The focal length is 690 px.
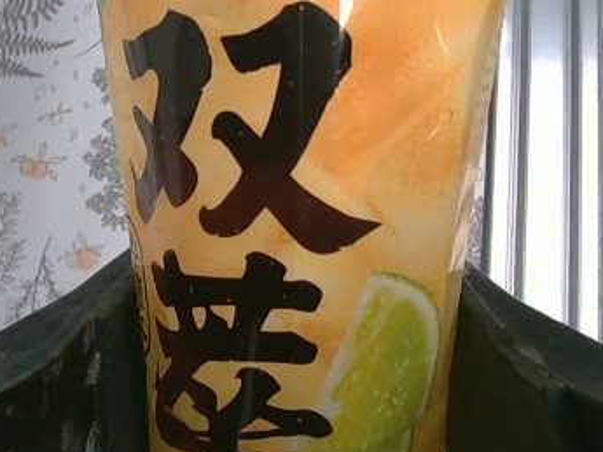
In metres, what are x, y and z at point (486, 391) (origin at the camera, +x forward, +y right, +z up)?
(0.095, 0.025, -0.022)

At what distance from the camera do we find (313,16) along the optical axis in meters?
0.07

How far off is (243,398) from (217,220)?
0.03 meters

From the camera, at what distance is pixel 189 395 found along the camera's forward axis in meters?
0.10

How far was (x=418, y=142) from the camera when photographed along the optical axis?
0.08 m

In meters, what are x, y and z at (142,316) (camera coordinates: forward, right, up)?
(0.107, -0.025, -0.014)

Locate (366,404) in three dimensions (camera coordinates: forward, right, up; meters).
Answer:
(0.098, 0.009, -0.025)

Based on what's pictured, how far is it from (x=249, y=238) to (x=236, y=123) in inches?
0.59

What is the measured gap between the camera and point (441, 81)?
0.08 metres

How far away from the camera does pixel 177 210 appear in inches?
3.48

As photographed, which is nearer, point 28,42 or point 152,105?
point 152,105

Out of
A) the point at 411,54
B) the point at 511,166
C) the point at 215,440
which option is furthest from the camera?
the point at 511,166

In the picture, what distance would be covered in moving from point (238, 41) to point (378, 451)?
6.2cm

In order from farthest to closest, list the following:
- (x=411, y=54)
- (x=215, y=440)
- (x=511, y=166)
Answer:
1. (x=511, y=166)
2. (x=215, y=440)
3. (x=411, y=54)

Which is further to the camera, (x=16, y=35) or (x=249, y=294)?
(x=16, y=35)

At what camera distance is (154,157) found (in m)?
0.09

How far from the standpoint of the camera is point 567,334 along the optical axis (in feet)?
0.31

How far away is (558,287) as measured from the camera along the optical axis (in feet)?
1.23

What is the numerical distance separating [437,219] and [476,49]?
2.2 cm

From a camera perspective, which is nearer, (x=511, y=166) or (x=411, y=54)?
(x=411, y=54)

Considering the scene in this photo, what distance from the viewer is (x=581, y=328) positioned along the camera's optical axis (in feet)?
1.21

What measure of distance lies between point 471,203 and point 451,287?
1.3 cm

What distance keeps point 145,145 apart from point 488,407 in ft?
0.19
